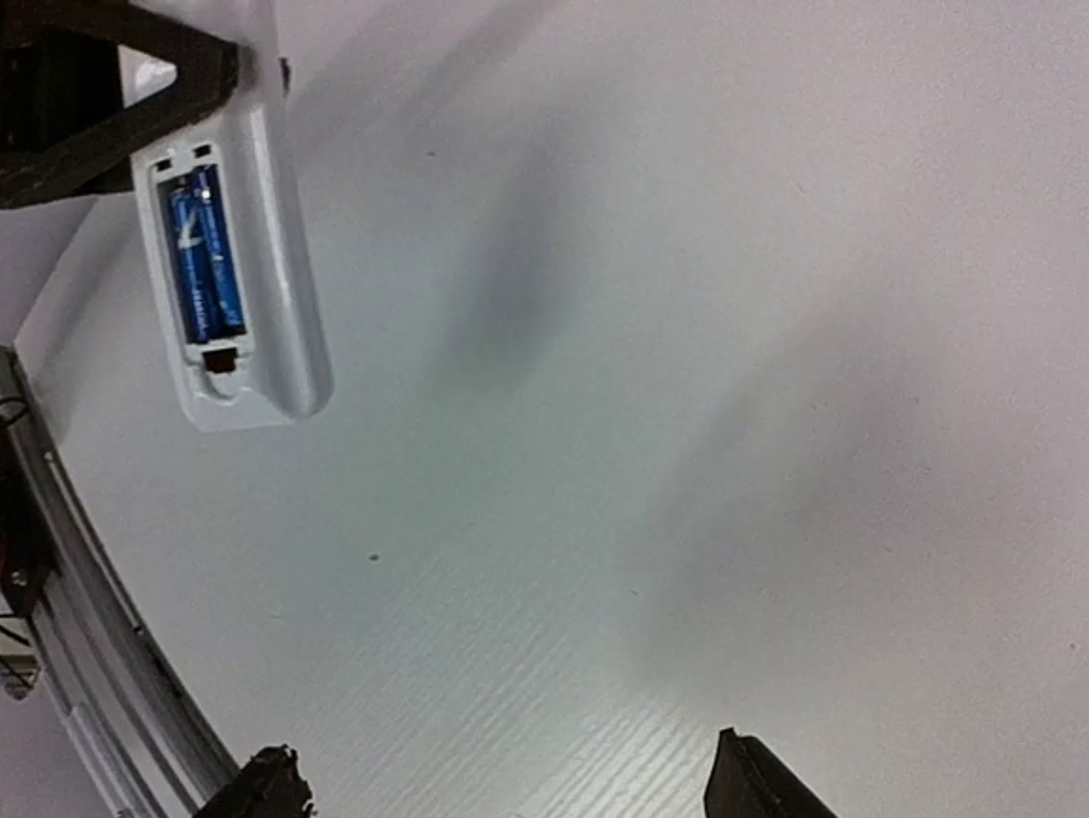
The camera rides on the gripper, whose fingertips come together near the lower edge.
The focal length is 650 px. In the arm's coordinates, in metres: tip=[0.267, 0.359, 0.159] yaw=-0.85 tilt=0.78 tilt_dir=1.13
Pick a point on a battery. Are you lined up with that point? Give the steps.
Battery: pixel (204, 178)
Going straight down, the gripper lands at: (658, 675)
Error right in the picture ≈ -0.073 m
Error up in the picture ≈ 0.128 m
Picture right, in the arm's axes = (cos(yaw), sin(yaw)) = (cos(-0.85), sin(-0.85)) = (0.660, -0.751)
Picture up, in the arm's axes = (-sin(yaw), cos(yaw)) = (0.751, 0.660)
Move = error right × picture right + error up × picture up = -0.073 × (0.660, -0.751) + 0.128 × (0.751, 0.660) = (0.048, 0.139) m
Goal = tip + move = (0.267, 0.359) + (0.048, 0.139) = (0.315, 0.498) m
Distance to move = √(0.048² + 0.139²) = 0.147 m
Lined up (within 0.02 m)? 0.147 ≥ 0.02, so no
